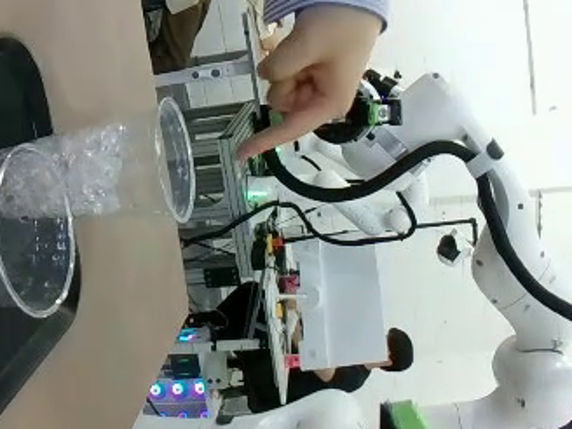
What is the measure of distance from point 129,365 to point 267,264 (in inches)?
81.81

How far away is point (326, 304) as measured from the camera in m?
2.708

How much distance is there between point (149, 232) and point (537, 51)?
373.6 centimetres

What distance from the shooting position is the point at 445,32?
3.931m

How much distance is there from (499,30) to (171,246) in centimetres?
354.5

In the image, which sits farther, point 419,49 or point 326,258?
point 419,49

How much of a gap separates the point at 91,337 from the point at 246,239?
2.018 metres

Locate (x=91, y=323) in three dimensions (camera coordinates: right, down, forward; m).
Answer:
(-0.206, 0.115, 0.638)

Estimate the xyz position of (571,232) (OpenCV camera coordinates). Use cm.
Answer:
(205.2, 9.5, 421.4)

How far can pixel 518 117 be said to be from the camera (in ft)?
13.244

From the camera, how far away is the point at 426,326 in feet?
14.868

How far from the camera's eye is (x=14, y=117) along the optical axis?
19.48 inches

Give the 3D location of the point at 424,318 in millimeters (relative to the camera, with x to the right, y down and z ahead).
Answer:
(1032, 745, 4517)

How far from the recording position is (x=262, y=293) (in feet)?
8.960

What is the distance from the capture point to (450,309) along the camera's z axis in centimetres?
448.4

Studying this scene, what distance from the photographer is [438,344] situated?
4.562 meters

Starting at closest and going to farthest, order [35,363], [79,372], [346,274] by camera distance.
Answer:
[35,363] → [79,372] → [346,274]

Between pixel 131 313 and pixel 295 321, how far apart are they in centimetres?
218.3

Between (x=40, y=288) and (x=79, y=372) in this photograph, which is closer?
(x=40, y=288)

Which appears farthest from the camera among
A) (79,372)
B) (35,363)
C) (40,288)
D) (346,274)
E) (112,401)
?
(346,274)

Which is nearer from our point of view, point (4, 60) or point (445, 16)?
point (4, 60)

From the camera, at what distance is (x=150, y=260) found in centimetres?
87.1

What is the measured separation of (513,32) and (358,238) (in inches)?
83.73
